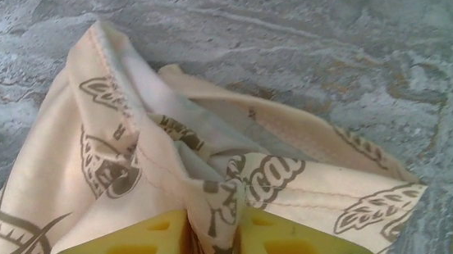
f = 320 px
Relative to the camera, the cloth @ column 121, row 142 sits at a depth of 0.134m.
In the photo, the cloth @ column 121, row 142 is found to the left of the gripper.
